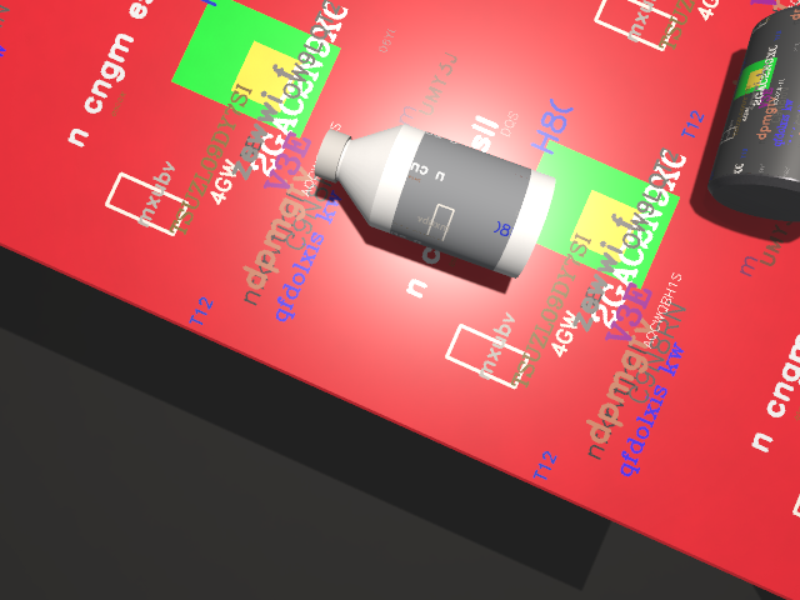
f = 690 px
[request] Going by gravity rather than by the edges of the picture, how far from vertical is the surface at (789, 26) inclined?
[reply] Roughly 40 deg.
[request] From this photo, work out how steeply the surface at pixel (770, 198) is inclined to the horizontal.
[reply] Roughly 90 deg.
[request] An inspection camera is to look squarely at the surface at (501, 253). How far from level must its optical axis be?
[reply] Roughly 41 deg.
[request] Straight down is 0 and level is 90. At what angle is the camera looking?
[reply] Roughly 3 deg.
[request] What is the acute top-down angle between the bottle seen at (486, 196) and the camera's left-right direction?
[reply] Roughly 20 deg.
